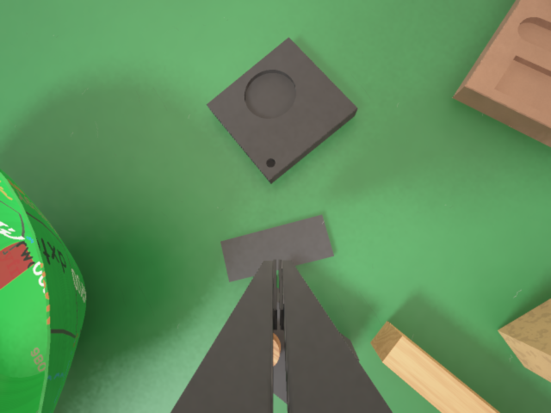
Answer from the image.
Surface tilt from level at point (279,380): 0°
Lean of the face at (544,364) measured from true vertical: 0°
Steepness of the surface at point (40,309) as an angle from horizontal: 0°
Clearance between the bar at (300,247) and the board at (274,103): 3.1 centimetres
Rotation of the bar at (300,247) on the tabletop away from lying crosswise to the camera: 14°
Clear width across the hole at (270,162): 0.6 centimetres
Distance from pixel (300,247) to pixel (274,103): 10.5 centimetres
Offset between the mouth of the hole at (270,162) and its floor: 0.5 centimetres
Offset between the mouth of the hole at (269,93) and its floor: 0.4 centimetres
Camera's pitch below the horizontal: 80°
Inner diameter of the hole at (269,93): 3.8 centimetres
